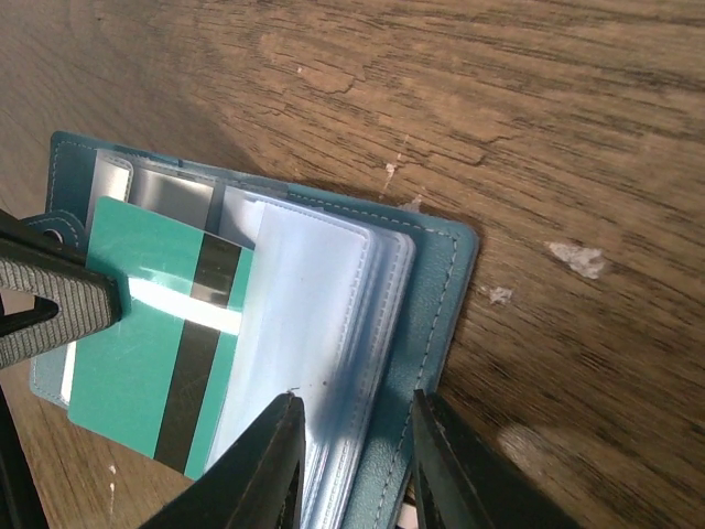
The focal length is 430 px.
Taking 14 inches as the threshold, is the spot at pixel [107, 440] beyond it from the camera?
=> No
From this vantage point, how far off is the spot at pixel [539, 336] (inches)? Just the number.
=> 3.3
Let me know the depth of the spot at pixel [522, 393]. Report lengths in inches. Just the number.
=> 3.4
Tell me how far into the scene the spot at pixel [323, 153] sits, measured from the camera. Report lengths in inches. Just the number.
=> 4.8
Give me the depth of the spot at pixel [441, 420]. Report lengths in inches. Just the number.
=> 3.1
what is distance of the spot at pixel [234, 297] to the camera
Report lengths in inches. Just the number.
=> 4.8
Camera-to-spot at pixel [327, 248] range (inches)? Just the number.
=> 4.0
